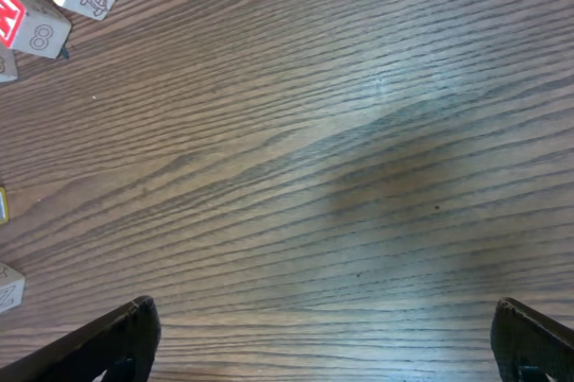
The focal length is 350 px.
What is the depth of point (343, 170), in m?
0.21
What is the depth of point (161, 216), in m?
0.25
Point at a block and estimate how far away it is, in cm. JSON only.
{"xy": [5, 280], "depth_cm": 28.3}
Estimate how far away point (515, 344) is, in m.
0.08
